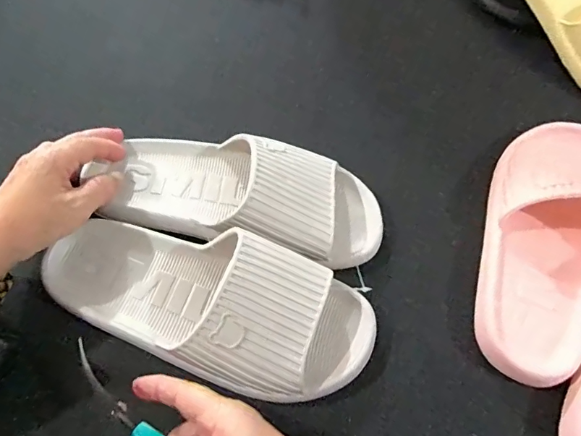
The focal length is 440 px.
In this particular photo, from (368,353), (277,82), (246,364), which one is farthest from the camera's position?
(277,82)

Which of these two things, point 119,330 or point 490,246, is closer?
point 119,330

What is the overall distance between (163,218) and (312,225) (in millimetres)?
124

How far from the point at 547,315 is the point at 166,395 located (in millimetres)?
300

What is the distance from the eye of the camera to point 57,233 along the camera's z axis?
320 millimetres

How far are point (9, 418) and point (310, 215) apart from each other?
0.887 feet

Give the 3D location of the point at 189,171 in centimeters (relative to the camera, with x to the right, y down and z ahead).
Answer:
(-9.3, -4.1, 40.4)

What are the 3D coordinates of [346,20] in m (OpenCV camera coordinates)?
(0.065, -0.233, 0.544)

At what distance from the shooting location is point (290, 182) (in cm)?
35.7

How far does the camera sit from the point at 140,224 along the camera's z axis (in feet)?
1.19

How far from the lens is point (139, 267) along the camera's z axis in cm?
35.5

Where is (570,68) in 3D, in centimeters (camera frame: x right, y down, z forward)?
(30.1, -16.0, 50.4)

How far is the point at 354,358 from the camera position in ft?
1.10

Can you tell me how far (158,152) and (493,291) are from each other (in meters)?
0.32

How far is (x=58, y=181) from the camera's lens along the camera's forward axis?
1.055 feet

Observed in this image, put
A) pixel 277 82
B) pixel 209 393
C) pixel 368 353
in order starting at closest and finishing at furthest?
1. pixel 209 393
2. pixel 368 353
3. pixel 277 82

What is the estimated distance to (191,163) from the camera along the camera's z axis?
0.41 meters

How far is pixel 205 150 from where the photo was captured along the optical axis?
41.4 cm

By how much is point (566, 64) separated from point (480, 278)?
281 mm

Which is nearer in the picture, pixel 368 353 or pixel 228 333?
pixel 228 333

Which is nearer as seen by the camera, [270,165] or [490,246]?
[270,165]

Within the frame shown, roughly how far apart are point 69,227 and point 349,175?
0.788 feet

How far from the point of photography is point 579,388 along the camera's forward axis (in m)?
0.34
